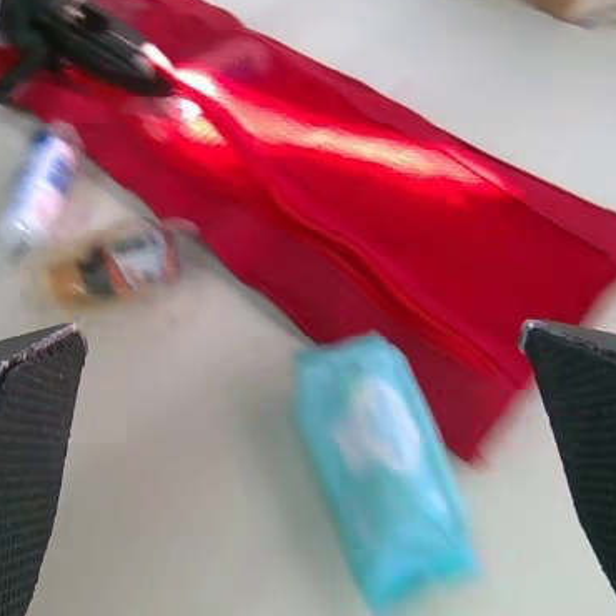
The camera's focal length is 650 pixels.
With scissors working down from the picture's top, which of the bottle at column 130, row 258 or the teal wipes pack do they reach first?
Answer:
the bottle
Does a push to the left in the image carry the bottle at column 130, row 258 away from or toward the teal wipes pack?
Answer:
away from
Held up as a printed transparency and seen from its reverse side, which side of the teal wipes pack would the bottle at column 130, row 258 be on, right or left?
Answer:
right
